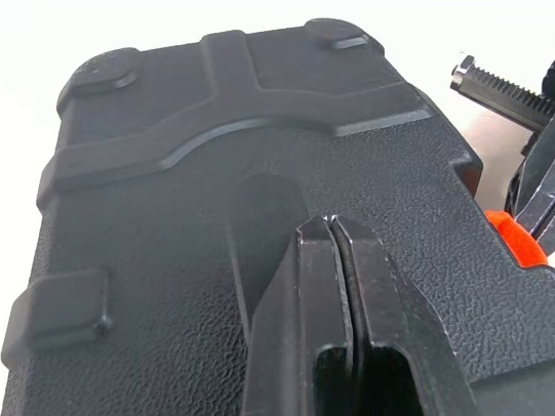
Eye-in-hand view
Going straight from the textured lid seen at x=173, y=167 to the point at x=44, y=346 covers 0.065 m.
Of the point at x=201, y=390 and the textured lid seen at x=173, y=167, the camera is closer to the point at x=201, y=390.
The camera depth at the point at x=540, y=358 is 0.087 m.
The camera is separated from the point at x=386, y=407 by 0.060 m.
Of the pair the point at x=44, y=346 and the point at x=57, y=239, the one farther out is the point at x=57, y=239.
The segment joining the point at x=57, y=239 and the point at x=102, y=184 has a length of 0.023 m.
